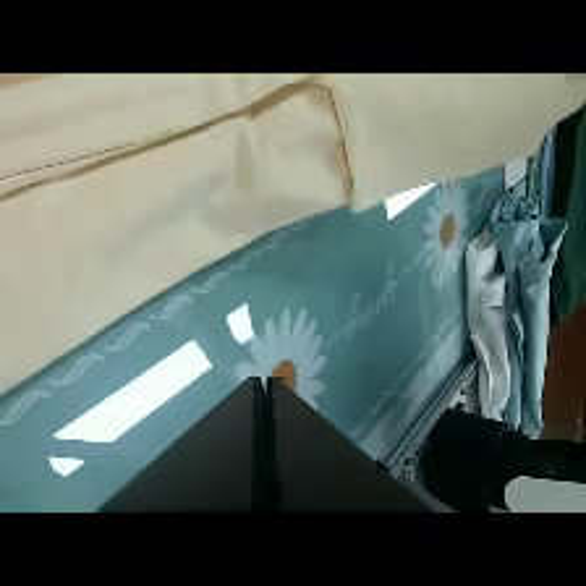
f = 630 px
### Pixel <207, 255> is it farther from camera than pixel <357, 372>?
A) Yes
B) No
B

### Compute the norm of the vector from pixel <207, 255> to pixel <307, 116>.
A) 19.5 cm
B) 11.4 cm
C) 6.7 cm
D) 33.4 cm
B

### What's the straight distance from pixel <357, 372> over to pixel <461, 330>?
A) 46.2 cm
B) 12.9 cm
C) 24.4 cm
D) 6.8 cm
C

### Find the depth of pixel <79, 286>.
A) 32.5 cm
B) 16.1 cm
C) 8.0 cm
A

